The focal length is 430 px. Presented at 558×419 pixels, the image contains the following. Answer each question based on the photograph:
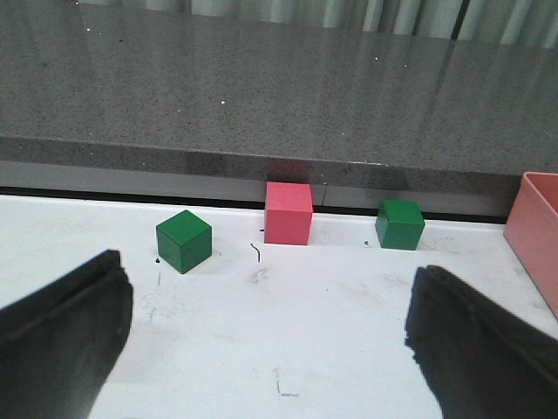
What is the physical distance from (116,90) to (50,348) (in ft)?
2.239

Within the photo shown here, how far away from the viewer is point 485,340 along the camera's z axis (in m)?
0.079

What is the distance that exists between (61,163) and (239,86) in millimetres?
313

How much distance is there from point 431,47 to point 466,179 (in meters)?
0.552

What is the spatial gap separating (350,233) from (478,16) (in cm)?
80.3

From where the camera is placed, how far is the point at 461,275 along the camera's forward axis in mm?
558

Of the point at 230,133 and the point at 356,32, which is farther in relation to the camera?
the point at 356,32

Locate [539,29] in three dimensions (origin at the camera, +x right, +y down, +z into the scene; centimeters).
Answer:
(67.6, -41.8, 112.2)

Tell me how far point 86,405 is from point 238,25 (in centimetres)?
104.4

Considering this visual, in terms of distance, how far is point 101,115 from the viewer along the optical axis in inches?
24.39

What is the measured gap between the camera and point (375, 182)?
0.601m

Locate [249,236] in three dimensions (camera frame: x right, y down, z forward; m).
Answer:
(-0.041, 0.064, 0.580)

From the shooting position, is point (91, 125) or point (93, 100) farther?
point (93, 100)

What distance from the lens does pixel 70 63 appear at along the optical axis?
0.755 meters

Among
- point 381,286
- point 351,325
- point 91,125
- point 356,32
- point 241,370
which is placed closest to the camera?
point 241,370

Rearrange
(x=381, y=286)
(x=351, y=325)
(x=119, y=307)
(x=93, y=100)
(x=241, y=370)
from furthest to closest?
1. (x=93, y=100)
2. (x=381, y=286)
3. (x=351, y=325)
4. (x=241, y=370)
5. (x=119, y=307)

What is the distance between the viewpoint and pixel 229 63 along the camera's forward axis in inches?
32.62

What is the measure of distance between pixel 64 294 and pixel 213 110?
609 millimetres

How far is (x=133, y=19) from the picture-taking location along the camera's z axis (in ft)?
3.237

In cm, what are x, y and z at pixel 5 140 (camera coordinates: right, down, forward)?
(-35.5, -6.4, 55.8)

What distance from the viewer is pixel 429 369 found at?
0.097 m

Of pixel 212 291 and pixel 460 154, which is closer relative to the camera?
pixel 212 291

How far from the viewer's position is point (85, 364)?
0.276 ft
